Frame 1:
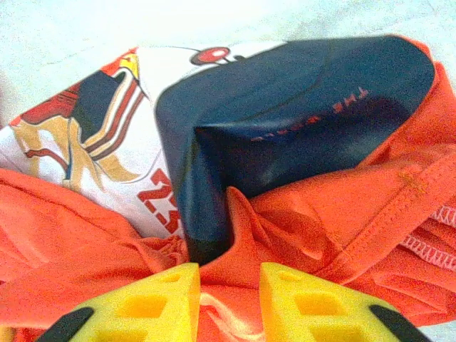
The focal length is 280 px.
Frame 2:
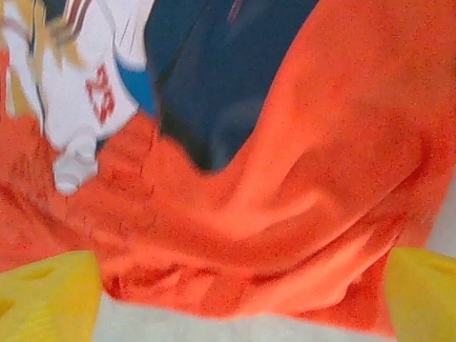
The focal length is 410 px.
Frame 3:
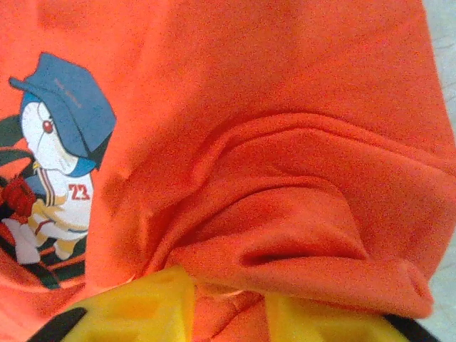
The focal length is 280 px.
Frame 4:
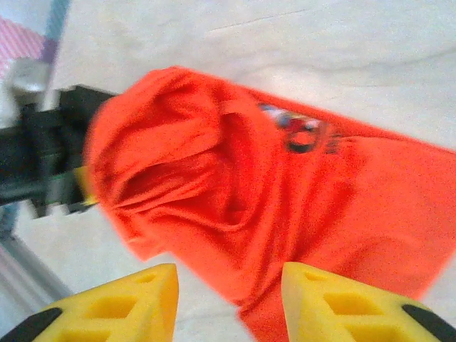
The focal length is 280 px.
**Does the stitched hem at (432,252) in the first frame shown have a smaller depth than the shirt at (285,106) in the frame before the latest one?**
No

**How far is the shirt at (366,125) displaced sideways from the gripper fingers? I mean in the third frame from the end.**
Right: 5.3 cm

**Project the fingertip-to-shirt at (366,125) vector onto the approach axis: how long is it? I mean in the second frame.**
8.5 cm

